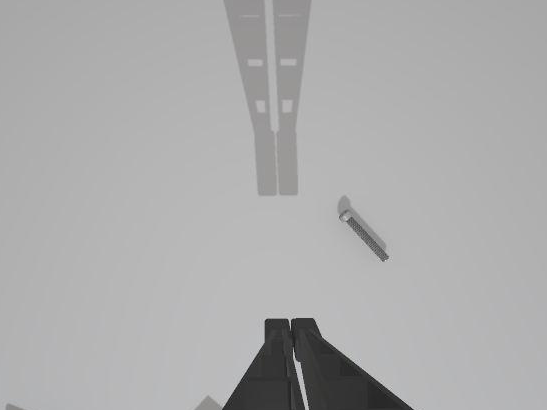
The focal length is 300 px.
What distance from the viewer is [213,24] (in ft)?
0.55

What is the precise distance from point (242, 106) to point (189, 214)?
7.0cm

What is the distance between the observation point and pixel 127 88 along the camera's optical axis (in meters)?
0.17

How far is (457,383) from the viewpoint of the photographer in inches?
7.24

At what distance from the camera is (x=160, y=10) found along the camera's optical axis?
16.6cm

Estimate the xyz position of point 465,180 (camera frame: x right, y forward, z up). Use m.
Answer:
(0.111, 0.177, 0.014)

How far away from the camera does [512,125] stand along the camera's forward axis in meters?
0.18

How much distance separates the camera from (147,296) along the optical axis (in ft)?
0.57

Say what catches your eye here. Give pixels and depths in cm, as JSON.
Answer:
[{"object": "bolt", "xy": [363, 234], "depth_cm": 17.1}]

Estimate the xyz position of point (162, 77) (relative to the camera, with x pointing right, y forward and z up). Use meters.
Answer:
(-0.064, 0.168, 0.073)

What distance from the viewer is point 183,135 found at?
0.17 meters

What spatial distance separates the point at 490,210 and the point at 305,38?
0.482ft

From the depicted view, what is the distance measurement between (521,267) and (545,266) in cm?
1.4

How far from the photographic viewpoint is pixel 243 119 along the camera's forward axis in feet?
0.56

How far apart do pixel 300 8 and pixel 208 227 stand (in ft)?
0.44
